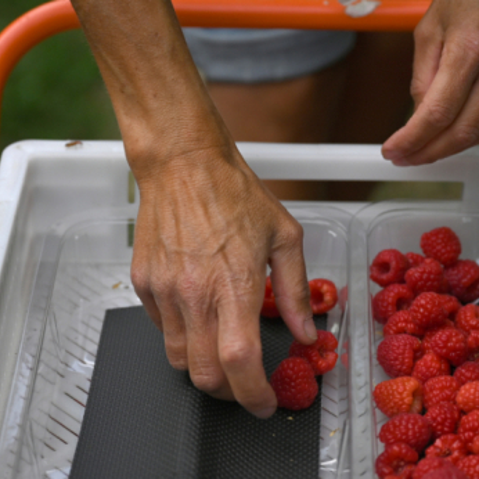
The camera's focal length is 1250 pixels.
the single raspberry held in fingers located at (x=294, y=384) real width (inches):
0.7
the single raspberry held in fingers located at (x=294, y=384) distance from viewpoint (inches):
21.2
